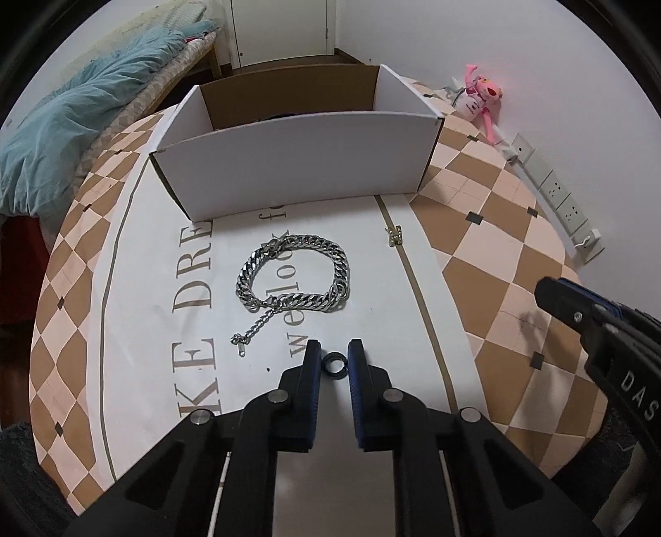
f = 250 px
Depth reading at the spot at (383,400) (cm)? About 7.1 centimetres.
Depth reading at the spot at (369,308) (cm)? About 14.3 centimetres.
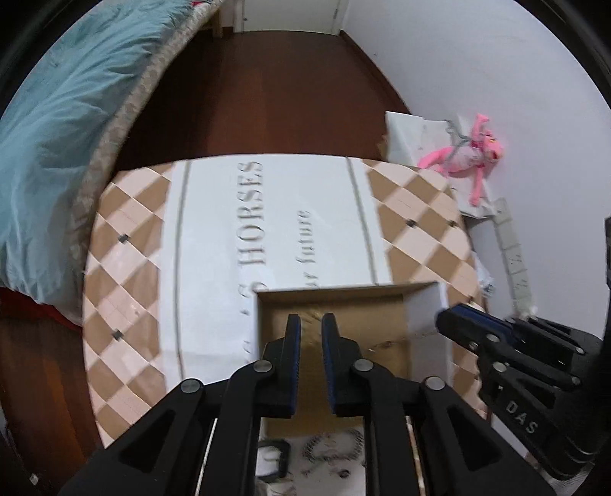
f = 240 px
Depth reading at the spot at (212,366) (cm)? About 21.1 centimetres.
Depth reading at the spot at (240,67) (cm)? About 101.5 centimetres.
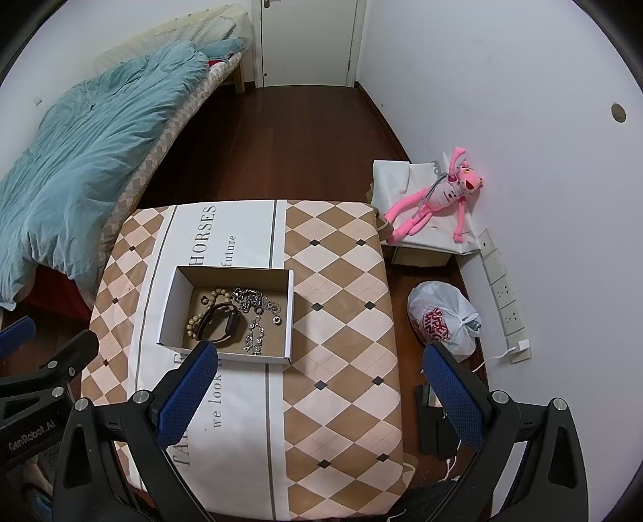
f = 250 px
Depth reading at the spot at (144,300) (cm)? About 36.1 centimetres.
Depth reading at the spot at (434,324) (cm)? About 66.2 centimetres.
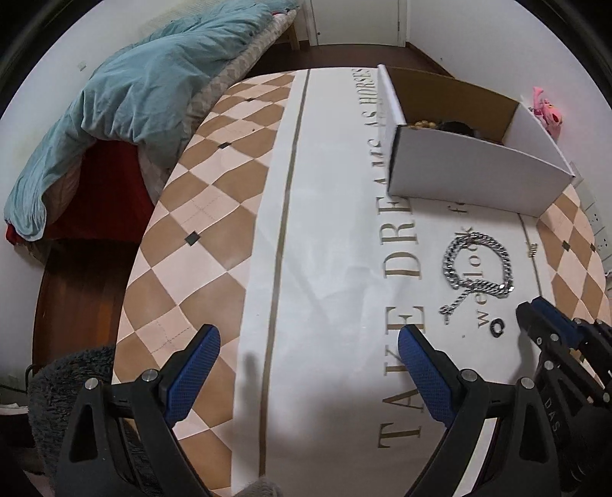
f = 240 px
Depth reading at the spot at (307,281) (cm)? About 15.8 centimetres.
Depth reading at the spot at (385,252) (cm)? About 16.0 centimetres.
